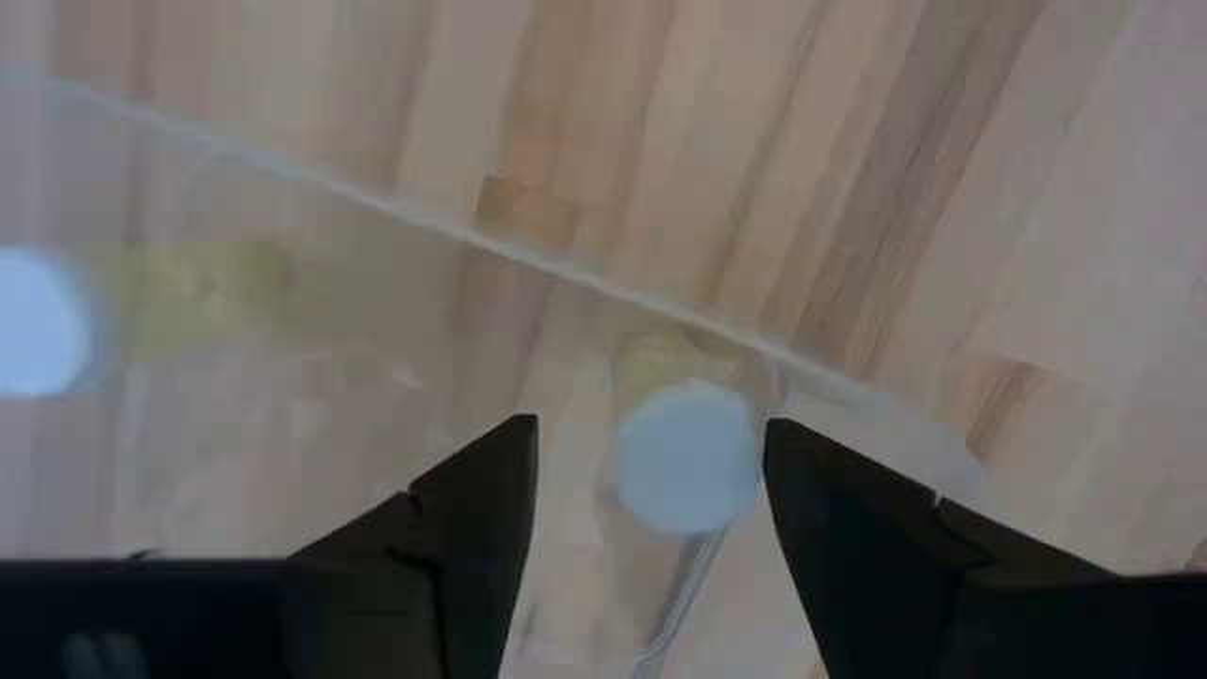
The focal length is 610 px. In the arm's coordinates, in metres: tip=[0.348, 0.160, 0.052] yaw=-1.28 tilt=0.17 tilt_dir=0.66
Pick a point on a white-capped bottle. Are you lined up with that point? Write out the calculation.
White-capped bottle: pixel (687, 453)
Going straight down, the gripper lands at: (664, 451)
Gap right in the image ≈ 0.004 m
Gap up in the image ≈ 0.002 m
Image right, in the arm's axes = (cos(yaw), sin(yaw)) = (cos(-1.28), sin(-1.28)) = (0.287, -0.958)
Image up, in the arm's axes = (-sin(yaw), cos(yaw)) = (0.958, 0.287)
Move = gap right × image right + gap up × image up = 0.004 × (0.287, -0.958) + 0.002 × (0.958, 0.287) = (0.003, -0.003) m
Target = tip + move = (0.348, 0.160) + (0.003, -0.003) = (0.351, 0.157) m
Distance to move = √(0.003² + (-0.003)²) = 0.004 m
Lined up (within 0.02 m)? 0.004 < 0.02, so yes
